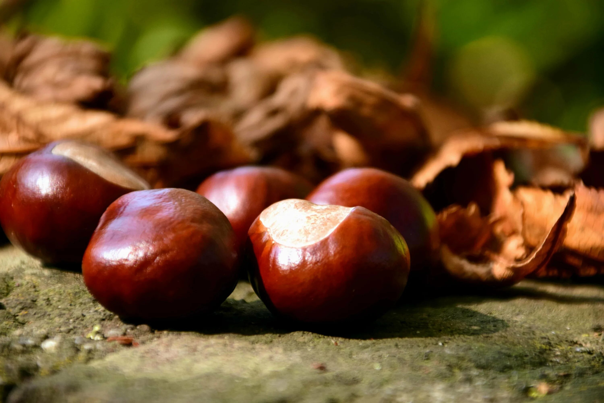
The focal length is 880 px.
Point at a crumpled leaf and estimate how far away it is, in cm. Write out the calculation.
Pixel: (347, 115)
Edge pixels: (244, 115), (423, 129)
Span in the image = √((423 - 244)² + (129 - 115)²) = 180 px
Real span ≈ 5.5 cm
Distance from the camera = focal length · real span / span in the image = 880 · 5.5 / 180 = 26.9 cm
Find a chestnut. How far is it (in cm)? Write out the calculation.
Pixel: (326, 261)
Edge pixels: (253, 250), (407, 275)
Span in the image = √((407 - 253)² + (275 - 250)²) = 156 px
Real span ≈ 3.0 cm
Distance from the camera = focal length · real span / span in the image = 880 · 3.0 / 156 = 16.9 cm
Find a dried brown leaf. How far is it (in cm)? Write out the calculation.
Pixel: (505, 265)
Edge pixels: (454, 277), (563, 236)
Span in the image = √((563 - 454)² + (277 - 236)²) = 116 px
Real span ≈ 2.6 cm
Distance from the camera = focal length · real span / span in the image = 880 · 2.6 / 116 = 19.7 cm
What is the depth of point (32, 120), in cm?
23.9
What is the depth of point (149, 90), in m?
0.286
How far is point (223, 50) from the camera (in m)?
0.336
